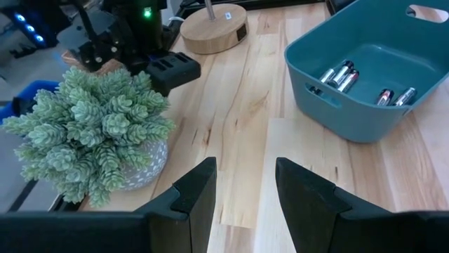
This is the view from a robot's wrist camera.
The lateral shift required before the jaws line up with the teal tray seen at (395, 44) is 235 millimetres to the right.
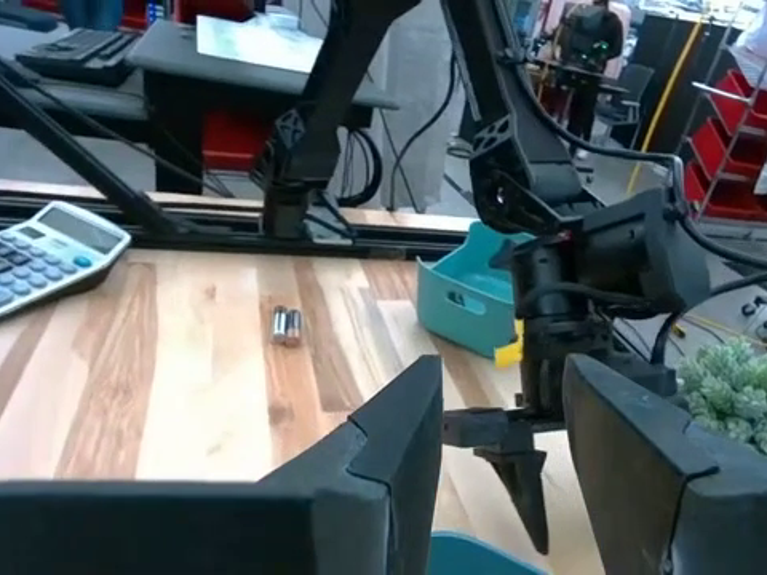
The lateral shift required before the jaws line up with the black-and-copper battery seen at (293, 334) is 168 millimetres to the left.
